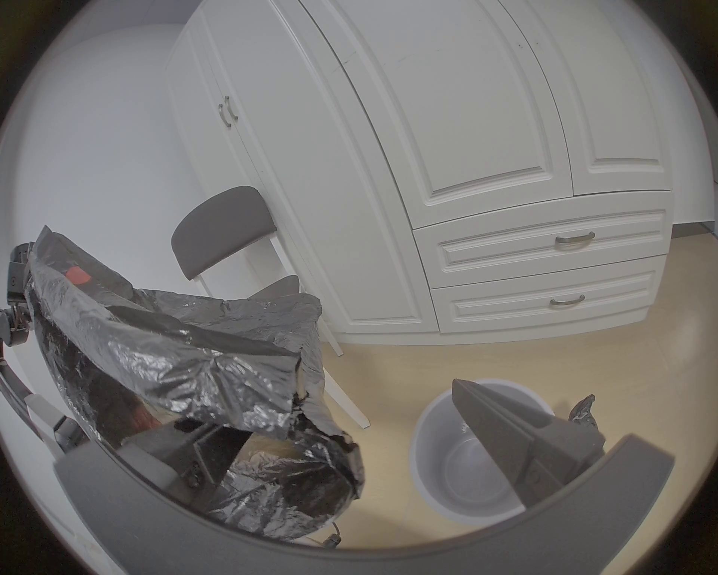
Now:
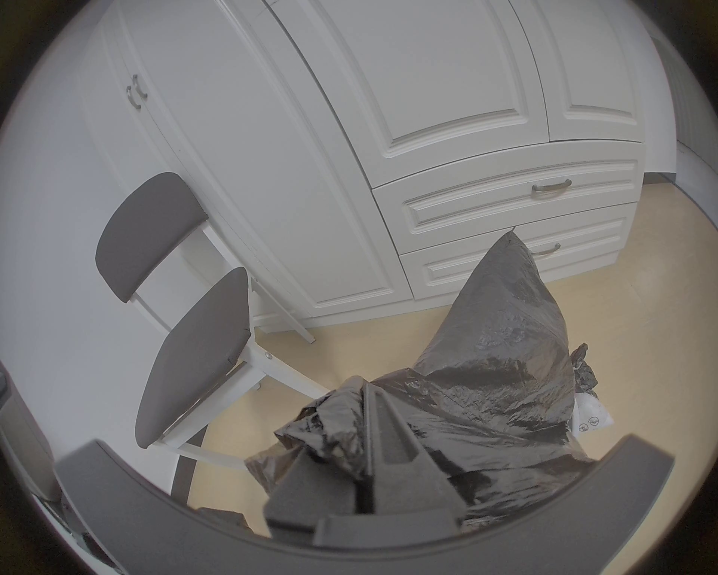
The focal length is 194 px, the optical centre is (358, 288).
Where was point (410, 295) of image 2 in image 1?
[436, 327]
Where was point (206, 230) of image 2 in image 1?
[272, 239]
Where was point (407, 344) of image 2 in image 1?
[426, 373]
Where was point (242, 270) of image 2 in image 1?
[296, 278]
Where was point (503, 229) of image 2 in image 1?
[528, 276]
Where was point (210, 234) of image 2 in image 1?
[275, 244]
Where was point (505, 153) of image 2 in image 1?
[531, 207]
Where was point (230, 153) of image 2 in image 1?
[303, 183]
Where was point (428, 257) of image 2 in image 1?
[456, 295]
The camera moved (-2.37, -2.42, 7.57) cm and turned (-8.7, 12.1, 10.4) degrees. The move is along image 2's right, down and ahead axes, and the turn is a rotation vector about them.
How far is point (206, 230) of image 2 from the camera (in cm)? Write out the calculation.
In image 1: (272, 239)
Lens distortion: too large to triangulate
Estimated depth ≈ 44.0 cm
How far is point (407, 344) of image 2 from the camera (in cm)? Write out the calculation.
In image 1: (426, 373)
Lens distortion: too large to triangulate
Estimated depth ≈ 60.3 cm
